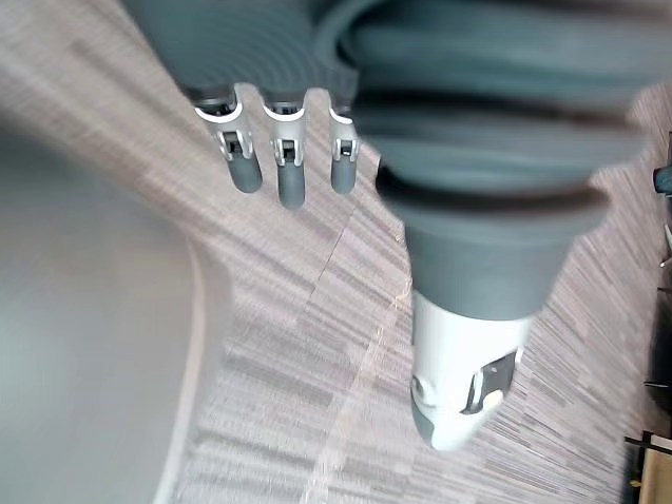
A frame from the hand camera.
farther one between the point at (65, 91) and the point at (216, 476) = the point at (216, 476)
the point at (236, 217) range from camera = 20.2 in
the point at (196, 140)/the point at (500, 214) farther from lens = the point at (196, 140)
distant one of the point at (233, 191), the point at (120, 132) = the point at (233, 191)
